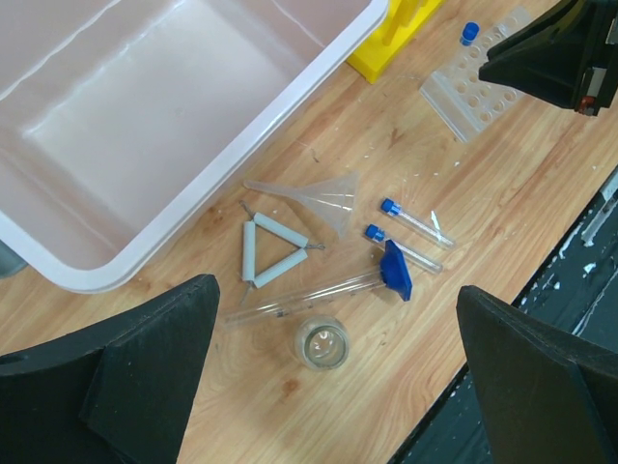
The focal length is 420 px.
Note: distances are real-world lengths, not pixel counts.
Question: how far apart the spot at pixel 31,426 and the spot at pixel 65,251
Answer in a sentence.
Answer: A string stretched from the spot at pixel 31,426 to the spot at pixel 65,251 would measure 8.6 inches.

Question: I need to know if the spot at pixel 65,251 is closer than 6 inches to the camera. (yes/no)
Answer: No.

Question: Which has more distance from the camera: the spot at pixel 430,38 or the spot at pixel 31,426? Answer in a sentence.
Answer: Out of the spot at pixel 31,426 and the spot at pixel 430,38, the one further from the camera is the spot at pixel 430,38.

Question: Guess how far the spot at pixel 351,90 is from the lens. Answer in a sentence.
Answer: The spot at pixel 351,90 is at a depth of 16.8 inches.

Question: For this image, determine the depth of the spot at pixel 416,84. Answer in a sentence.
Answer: The range from the camera to the spot at pixel 416,84 is 17.1 inches.

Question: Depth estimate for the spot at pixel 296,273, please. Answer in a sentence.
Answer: The spot at pixel 296,273 is at a depth of 15.6 inches.

